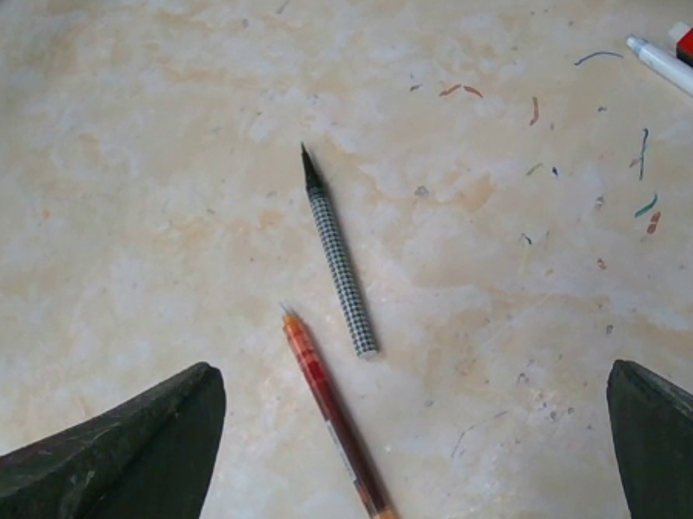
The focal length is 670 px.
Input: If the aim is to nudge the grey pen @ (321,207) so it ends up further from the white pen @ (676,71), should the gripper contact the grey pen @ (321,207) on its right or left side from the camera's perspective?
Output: Right.
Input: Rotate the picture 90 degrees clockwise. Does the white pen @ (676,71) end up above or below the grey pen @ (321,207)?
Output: Below.
